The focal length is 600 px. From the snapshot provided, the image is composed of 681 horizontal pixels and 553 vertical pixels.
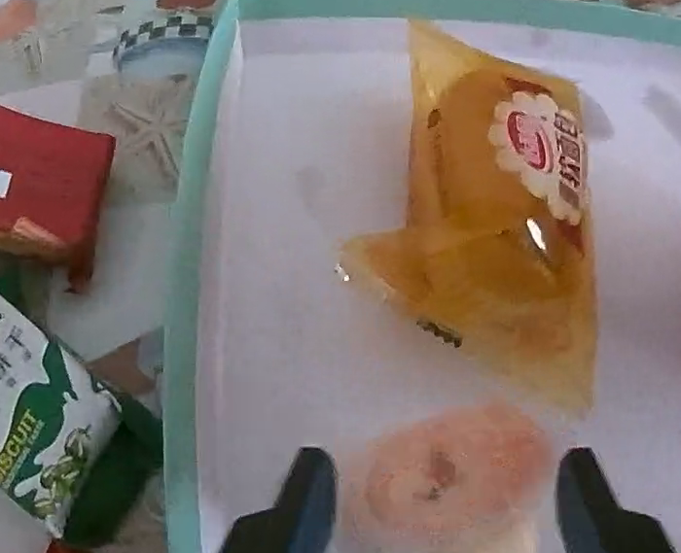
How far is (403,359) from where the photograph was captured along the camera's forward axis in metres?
0.169

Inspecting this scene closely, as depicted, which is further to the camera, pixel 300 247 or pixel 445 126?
pixel 300 247

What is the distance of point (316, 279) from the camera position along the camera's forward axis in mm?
179

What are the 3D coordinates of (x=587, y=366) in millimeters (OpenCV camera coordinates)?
(65, 24, 148)

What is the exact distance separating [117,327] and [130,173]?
0.055 meters

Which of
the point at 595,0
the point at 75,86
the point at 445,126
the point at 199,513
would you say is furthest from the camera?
the point at 595,0

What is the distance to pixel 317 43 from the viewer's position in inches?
8.31

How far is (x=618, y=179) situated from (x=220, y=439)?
0.158 metres

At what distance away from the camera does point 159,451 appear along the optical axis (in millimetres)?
154

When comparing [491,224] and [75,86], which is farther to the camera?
[75,86]

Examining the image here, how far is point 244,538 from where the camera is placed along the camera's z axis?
3.53 inches

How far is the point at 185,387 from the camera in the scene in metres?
0.142

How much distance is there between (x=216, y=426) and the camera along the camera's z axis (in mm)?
159

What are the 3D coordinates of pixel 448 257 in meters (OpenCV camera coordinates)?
(0.025, -0.005, 0.141)

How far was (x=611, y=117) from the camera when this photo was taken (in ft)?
0.677

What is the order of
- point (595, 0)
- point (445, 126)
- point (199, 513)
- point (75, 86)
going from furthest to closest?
point (595, 0) → point (75, 86) → point (445, 126) → point (199, 513)

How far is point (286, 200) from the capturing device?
189 mm

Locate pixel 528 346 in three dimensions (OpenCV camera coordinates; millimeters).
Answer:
(48, 18, 146)

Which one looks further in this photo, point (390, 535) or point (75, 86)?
point (75, 86)

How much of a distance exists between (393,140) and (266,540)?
14.4cm

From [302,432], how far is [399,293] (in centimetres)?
5.1

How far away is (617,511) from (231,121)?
0.168 m

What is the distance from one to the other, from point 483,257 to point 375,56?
4.29 inches
